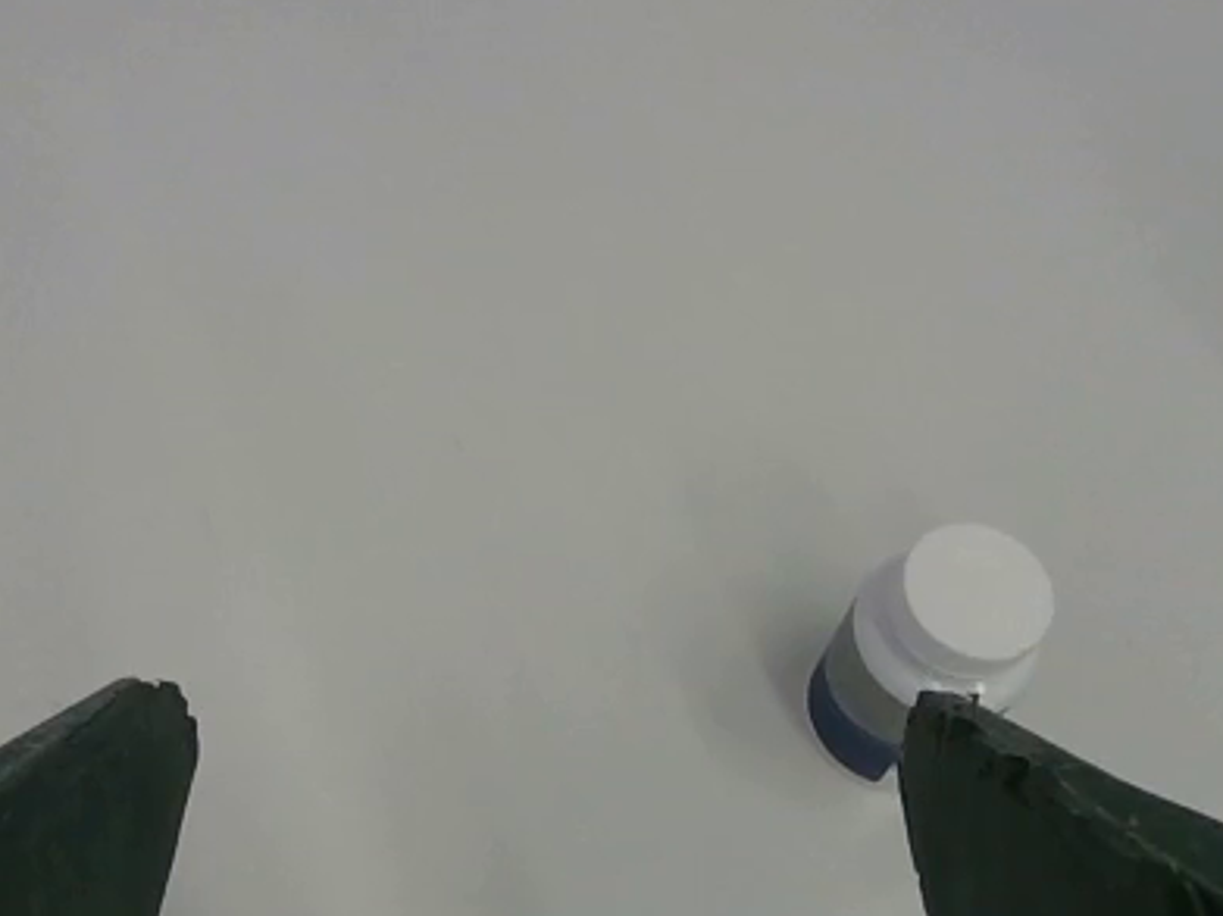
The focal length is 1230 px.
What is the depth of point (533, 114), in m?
0.497
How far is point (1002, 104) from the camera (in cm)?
51.5
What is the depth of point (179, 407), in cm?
42.0
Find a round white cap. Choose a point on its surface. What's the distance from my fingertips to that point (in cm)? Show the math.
Where the fingertips would meet: pixel (541, 714), depth ≈ 14.9 cm
Round white cap: pixel (964, 601), depth ≈ 30.4 cm
Forward = object depth - fingertip depth = 30.4 - 14.9 = 15.5 cm
Right of the fingertips ≈ 10.1 cm
Down from the fingertips ≈ -0.9 cm
Straight-line distance = √(forward² + right² + down²) = √(15.5² + 10.1² + (-0.9)²) = 18.5 cm
